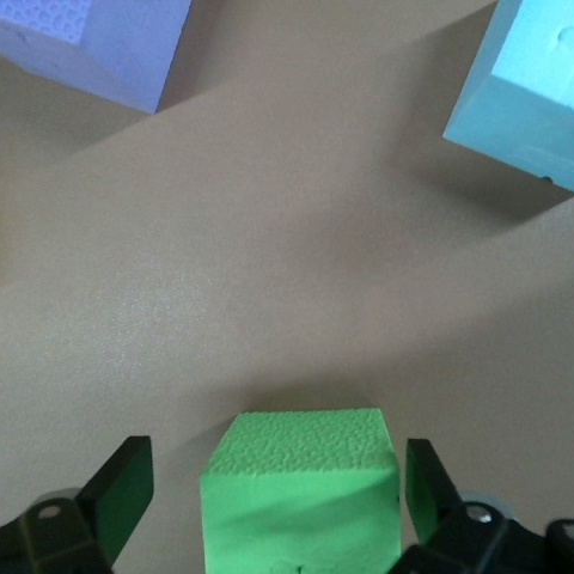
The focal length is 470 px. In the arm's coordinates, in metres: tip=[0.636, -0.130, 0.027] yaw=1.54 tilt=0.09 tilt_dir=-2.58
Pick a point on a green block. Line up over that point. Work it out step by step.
Green block: at (301, 492)
Where the gripper would land: (278, 467)
Error right in the image ~ 0.010 m
Error up in the image ~ 0.003 m
Image right, in the arm's axes = (cos(yaw), sin(yaw)) = (cos(1.54), sin(1.54)) = (0.031, 1.000)
Image up, in the arm's axes = (-sin(yaw), cos(yaw)) = (-1.000, 0.031)
Move = error right * image right + error up * image up = 0.010 * (0.031, 1.000) + 0.003 * (-1.000, 0.031) = (-0.003, 0.010) m
Goal = tip + move = (0.636, -0.130) + (-0.003, 0.010) = (0.633, -0.120) m
Distance to move = sqrt((-0.003)**2 + 0.010**2) = 0.010 m
Lined up already (within 0.02 m)? 0.010 < 0.02, so yes
